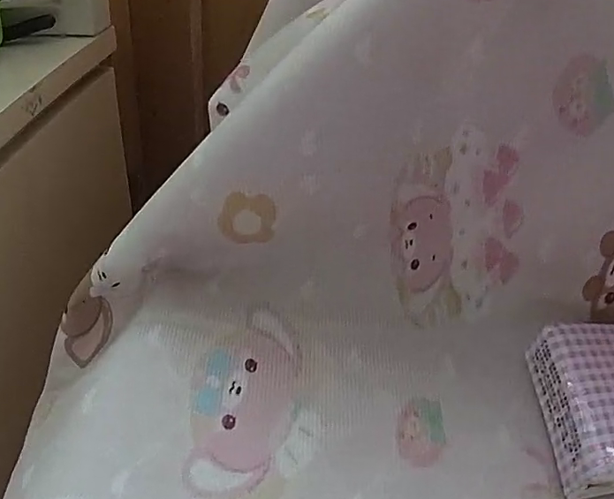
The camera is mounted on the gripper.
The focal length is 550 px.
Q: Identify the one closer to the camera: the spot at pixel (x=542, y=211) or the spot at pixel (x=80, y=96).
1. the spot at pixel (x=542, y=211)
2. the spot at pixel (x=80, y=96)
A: 1. the spot at pixel (x=542, y=211)
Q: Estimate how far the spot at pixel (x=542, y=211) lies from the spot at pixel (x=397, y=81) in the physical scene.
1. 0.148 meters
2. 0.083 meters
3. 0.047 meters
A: 2. 0.083 meters
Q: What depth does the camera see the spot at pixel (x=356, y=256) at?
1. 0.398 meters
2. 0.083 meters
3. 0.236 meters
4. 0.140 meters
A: 3. 0.236 meters
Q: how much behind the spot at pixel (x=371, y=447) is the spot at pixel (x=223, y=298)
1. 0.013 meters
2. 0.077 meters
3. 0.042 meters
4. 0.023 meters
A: 3. 0.042 meters
